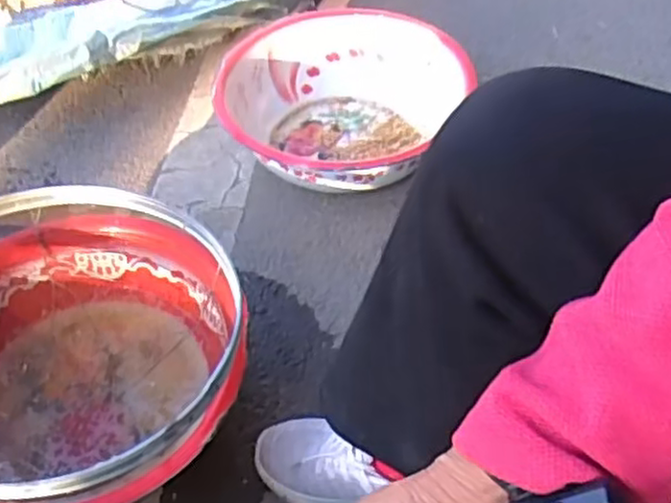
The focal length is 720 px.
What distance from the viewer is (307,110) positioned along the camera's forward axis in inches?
45.45

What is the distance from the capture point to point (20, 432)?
720 mm

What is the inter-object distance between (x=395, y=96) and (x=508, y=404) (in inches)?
32.64

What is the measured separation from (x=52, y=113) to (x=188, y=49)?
0.838ft

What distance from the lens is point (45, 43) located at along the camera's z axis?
117.1 centimetres

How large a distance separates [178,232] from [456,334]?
429 millimetres

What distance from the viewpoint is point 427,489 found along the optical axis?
0.400m

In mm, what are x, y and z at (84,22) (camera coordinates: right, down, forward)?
(-412, -374, 1181)

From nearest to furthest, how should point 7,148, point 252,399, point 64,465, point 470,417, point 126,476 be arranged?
point 470,417, point 126,476, point 64,465, point 252,399, point 7,148

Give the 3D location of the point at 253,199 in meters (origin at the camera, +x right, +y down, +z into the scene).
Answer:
(-0.116, -0.072, 1.011)

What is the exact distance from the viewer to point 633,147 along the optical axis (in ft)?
1.370

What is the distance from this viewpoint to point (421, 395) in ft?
1.822

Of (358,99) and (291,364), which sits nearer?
(291,364)

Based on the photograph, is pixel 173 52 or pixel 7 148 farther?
pixel 173 52

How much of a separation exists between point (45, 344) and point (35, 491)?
274 mm

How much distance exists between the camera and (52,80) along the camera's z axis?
3.567ft

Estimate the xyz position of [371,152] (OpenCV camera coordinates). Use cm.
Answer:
(5.1, -14.3, 106.8)

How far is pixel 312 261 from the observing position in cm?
95.8

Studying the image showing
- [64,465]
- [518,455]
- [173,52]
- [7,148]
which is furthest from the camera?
[173,52]

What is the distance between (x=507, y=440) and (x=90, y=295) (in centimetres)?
63.0

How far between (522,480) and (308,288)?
1.956 ft

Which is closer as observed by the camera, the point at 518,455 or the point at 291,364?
the point at 518,455

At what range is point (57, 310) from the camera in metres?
0.836
